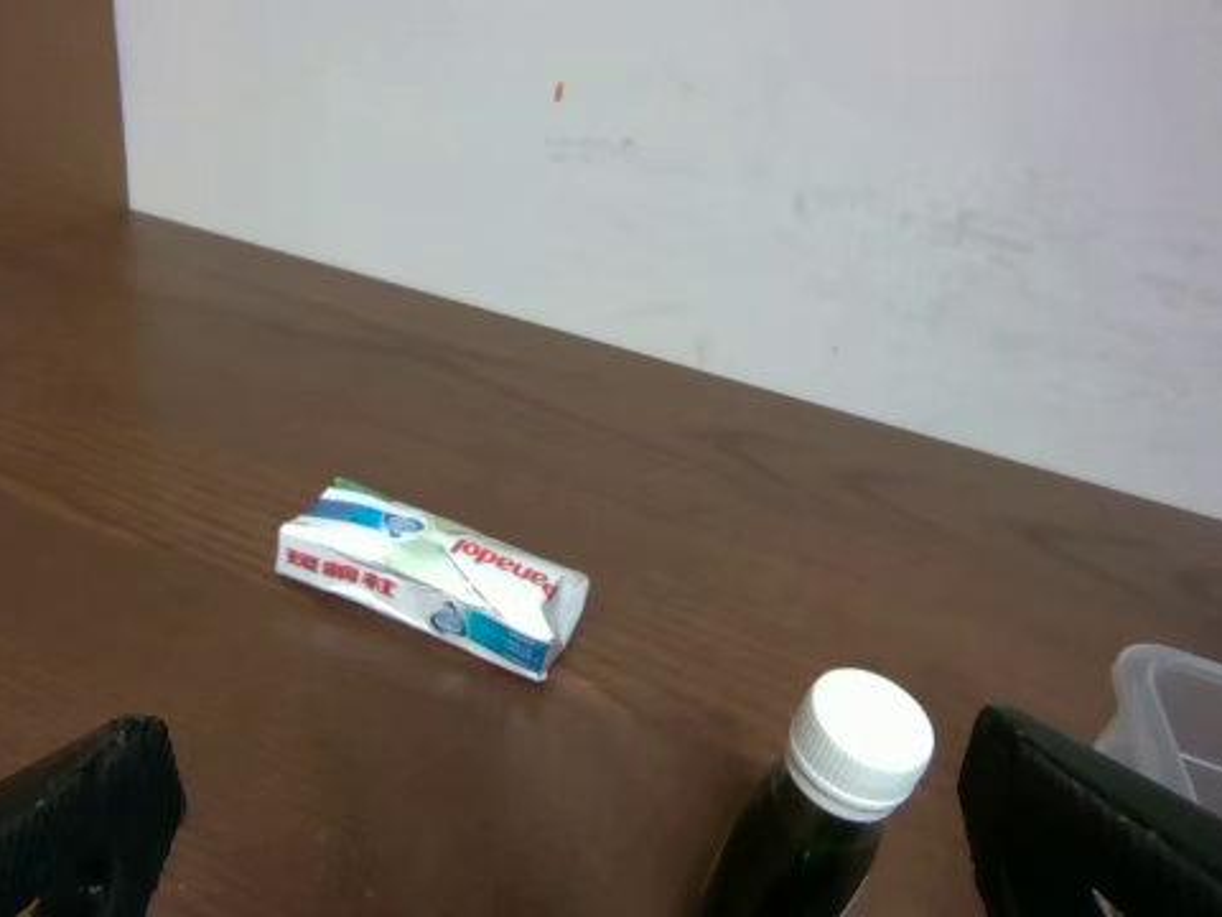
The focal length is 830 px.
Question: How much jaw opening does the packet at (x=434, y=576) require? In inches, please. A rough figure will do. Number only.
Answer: 2

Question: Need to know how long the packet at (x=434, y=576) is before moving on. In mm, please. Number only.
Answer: 125

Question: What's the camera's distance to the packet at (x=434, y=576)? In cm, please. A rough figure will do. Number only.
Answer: 32

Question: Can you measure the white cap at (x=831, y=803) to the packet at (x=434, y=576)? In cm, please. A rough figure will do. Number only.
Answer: 18

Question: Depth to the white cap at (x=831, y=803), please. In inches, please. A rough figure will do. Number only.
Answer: 7

